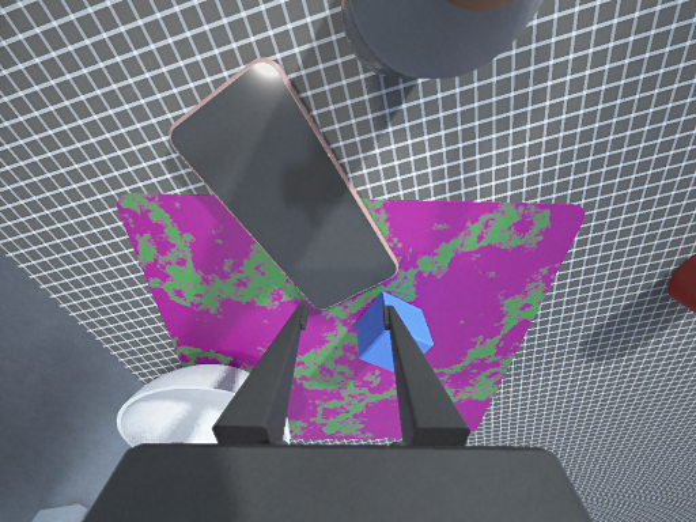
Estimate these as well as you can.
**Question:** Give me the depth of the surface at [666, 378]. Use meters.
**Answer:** 0.305 meters from the camera.

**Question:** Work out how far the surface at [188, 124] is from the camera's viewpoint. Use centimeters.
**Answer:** 15.5 centimeters.

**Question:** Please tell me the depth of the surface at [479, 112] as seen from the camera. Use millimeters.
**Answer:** Around 164 millimeters.

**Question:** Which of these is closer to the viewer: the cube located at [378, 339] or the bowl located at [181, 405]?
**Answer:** It's the cube.

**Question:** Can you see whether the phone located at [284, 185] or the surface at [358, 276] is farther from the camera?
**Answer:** The surface at [358, 276], by depth.

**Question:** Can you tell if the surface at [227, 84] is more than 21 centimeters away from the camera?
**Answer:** no

